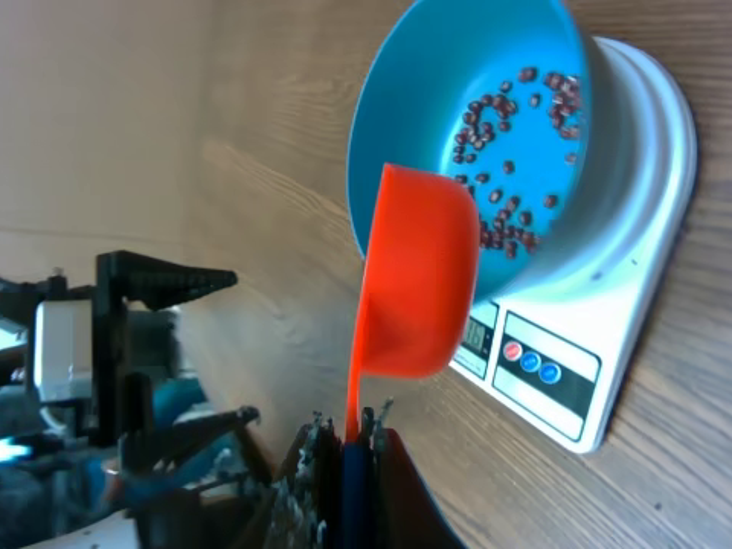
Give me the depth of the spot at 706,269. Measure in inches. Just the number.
9

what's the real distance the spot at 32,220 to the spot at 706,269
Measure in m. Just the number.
0.96

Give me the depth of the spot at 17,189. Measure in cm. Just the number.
81

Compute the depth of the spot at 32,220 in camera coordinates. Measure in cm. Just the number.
85

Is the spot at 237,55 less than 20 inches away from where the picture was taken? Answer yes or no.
no

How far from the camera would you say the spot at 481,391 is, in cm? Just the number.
35

